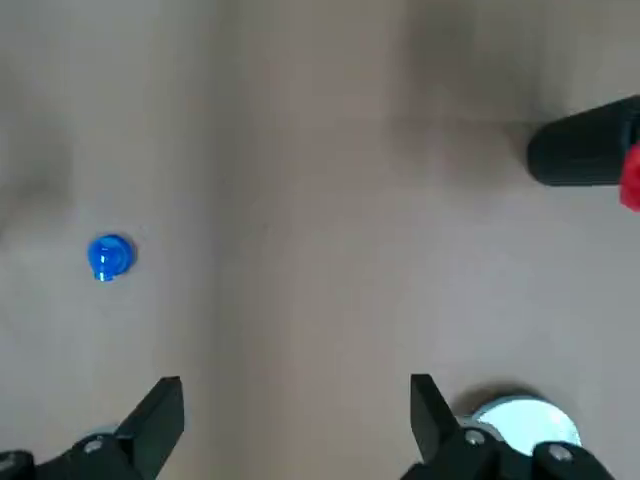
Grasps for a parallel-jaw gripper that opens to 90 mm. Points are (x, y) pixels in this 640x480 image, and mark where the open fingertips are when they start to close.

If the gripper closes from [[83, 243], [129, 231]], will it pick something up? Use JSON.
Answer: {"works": false, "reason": "slips"}

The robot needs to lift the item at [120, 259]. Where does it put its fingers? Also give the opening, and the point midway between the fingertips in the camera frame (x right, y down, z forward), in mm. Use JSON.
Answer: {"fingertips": [[104, 229], [122, 282]], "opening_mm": 85, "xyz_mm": [-319, 23, 592]}

